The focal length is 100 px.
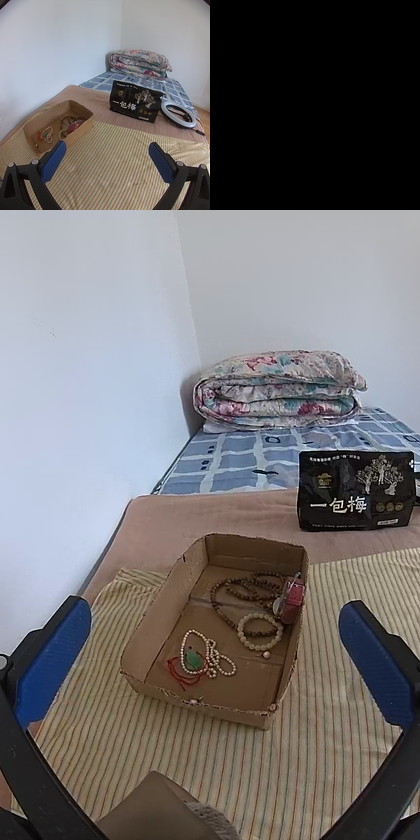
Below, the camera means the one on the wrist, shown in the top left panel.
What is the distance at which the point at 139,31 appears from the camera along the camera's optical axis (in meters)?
1.154

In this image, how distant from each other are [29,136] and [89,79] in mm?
766

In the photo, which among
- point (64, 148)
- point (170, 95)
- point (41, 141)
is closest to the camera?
point (64, 148)

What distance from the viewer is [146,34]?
114.0 cm

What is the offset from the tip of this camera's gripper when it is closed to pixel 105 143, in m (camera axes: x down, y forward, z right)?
(0.089, 0.205, 0.000)

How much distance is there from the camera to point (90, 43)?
779 millimetres

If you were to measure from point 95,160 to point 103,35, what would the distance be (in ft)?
3.795

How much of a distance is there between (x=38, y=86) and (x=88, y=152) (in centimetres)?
46.9

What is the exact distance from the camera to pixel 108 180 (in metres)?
0.217

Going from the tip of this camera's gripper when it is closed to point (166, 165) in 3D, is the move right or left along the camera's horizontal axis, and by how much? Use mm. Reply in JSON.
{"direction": "right", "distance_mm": 49}

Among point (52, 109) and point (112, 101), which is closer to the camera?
point (52, 109)

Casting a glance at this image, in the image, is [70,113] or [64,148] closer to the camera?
[64,148]

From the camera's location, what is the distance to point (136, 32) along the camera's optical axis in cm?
118.0

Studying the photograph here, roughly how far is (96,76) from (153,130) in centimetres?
84.8

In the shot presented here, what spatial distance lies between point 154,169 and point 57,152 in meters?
0.297

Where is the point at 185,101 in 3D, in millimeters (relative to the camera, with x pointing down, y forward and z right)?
(-52, 676, 726)

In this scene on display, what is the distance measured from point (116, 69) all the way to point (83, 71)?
18.64 inches

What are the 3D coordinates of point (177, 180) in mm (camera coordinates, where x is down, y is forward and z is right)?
(50, 38, 50)

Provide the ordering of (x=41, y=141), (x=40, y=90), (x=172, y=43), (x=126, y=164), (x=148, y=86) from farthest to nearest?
(x=172, y=43) > (x=148, y=86) > (x=40, y=90) > (x=41, y=141) > (x=126, y=164)

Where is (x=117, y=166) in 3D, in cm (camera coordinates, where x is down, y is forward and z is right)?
(18.3, 25.7, 3.8)

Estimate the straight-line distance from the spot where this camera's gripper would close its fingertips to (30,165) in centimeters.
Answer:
9.7

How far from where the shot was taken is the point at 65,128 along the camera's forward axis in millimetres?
374

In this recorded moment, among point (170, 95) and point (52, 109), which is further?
point (170, 95)

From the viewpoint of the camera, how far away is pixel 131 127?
0.405 metres

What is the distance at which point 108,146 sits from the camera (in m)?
0.319

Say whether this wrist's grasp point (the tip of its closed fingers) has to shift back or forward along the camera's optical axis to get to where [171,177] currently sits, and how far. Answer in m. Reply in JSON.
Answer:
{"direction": "back", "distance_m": 0.078}

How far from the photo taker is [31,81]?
42.7 cm
